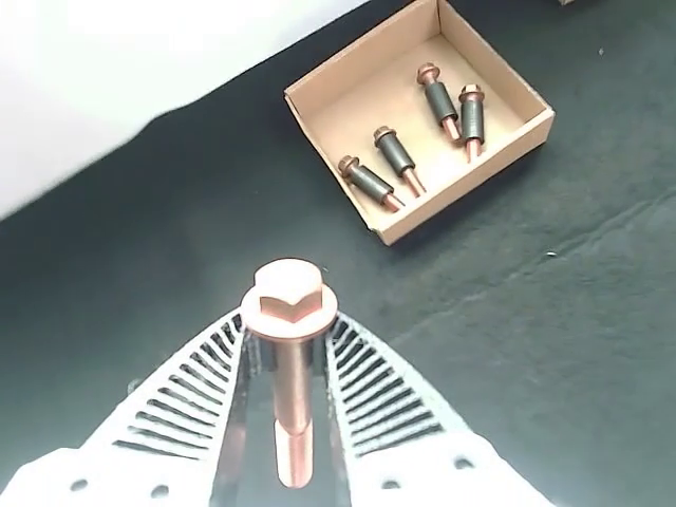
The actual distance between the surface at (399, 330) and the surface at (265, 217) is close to 6.3 inches.
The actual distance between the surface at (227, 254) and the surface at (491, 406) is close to 9.9 inches.
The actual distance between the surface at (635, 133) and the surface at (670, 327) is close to 6.4 inches.
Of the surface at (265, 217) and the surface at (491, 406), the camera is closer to the surface at (491, 406).
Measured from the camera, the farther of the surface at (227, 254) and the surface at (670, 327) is the surface at (227, 254).
